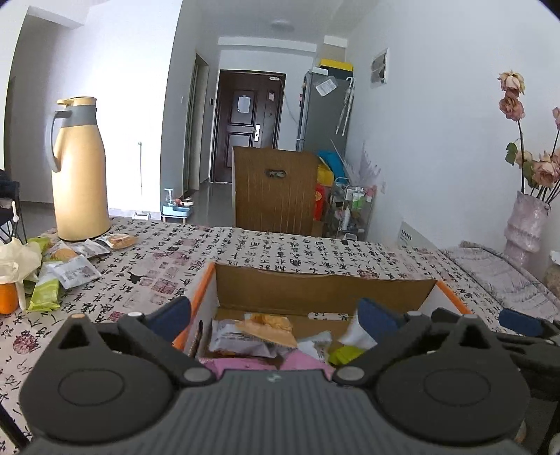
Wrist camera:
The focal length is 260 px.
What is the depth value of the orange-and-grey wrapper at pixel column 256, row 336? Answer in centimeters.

25.0

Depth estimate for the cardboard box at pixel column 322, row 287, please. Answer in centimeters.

33.1

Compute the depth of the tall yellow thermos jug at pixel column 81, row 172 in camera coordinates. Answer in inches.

16.4

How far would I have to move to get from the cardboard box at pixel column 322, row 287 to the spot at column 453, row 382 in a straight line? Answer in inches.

11.3

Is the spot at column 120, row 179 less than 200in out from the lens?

Yes.

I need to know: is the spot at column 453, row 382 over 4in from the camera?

No.

